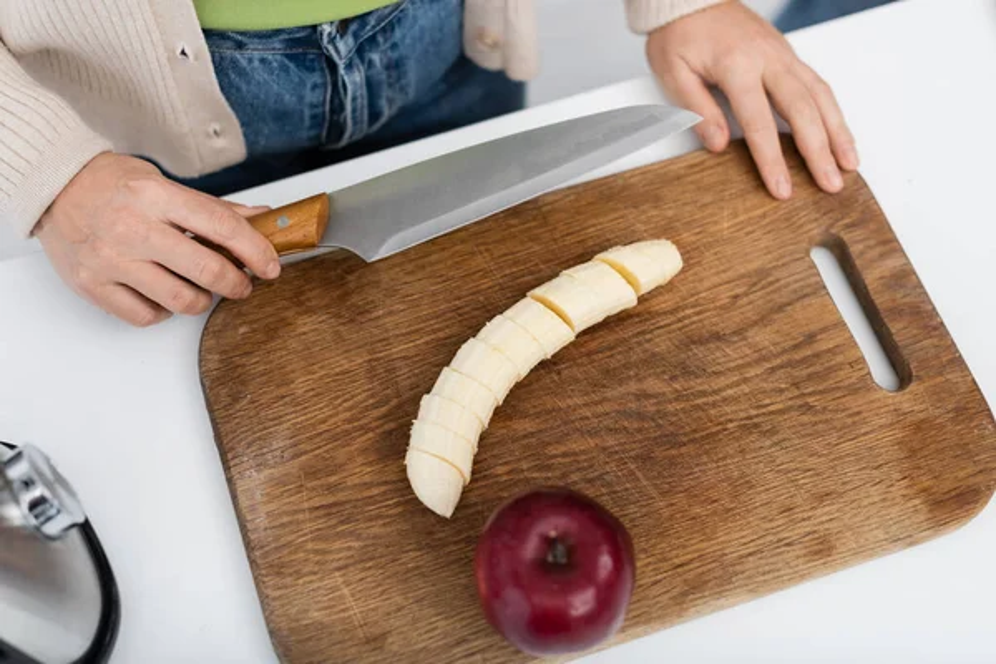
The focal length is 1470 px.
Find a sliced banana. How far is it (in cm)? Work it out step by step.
Pixel: (518, 357)
Edge pixels: (409, 470), (664, 241)
Span in pixels = √((664 - 409)² + (470 - 241)²) = 343 px
Actual span ≈ 16.4 cm
Depth = focal length × actual span / span in pixels = 1470 × 16.4 / 343 = 70.3 cm
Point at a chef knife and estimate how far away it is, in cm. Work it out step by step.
Pixel: (465, 185)
Edge pixels: (273, 244), (694, 115)
Span in pixels = √((694 - 273)² + (244 - 115)²) = 440 px
Actual span ≈ 22.2 cm
Depth = focal length × actual span / span in pixels = 1470 × 22.2 / 440 = 74.2 cm
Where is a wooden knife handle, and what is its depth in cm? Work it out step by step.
Pixel: (294, 224)
Edge pixels: (263, 234), (327, 213)
Span in pixels = √((327 - 263)² + (234 - 213)²) = 67 px
Actual span ≈ 3.3 cm
Depth = focal length × actual span / span in pixels = 1470 × 3.3 / 67 = 72.4 cm
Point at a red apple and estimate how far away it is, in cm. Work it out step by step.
Pixel: (555, 571)
Edge pixels: (540, 488), (570, 651)
Span in pixels = √((570 - 540)² + (651 - 488)²) = 166 px
Actual span ≈ 7.1 cm
Depth = focal length × actual span / span in pixels = 1470 × 7.1 / 166 = 62.9 cm
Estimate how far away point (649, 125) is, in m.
0.749
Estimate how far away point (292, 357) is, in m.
0.723
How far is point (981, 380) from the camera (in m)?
0.750
